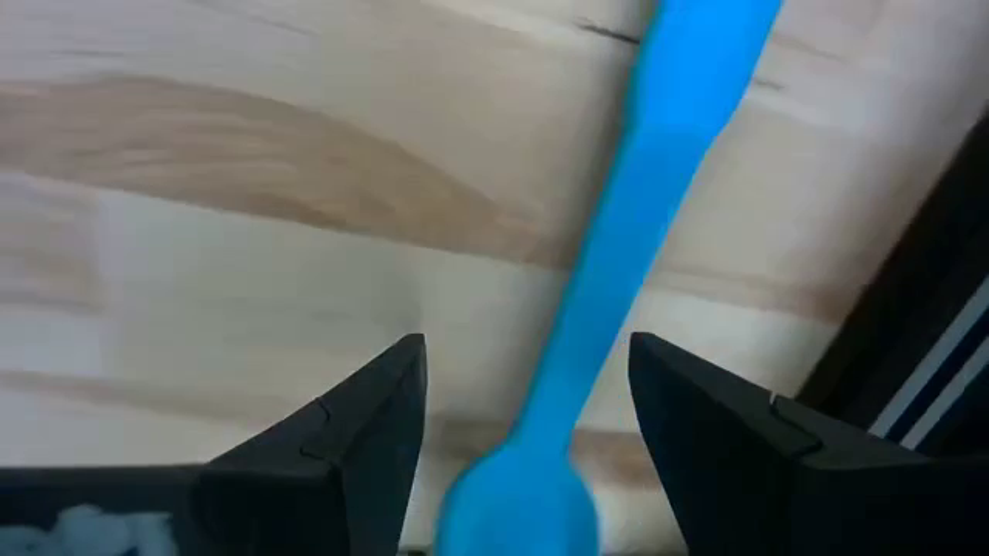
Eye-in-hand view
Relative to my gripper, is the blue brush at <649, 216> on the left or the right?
For the blue brush at <649, 216>, it's right.
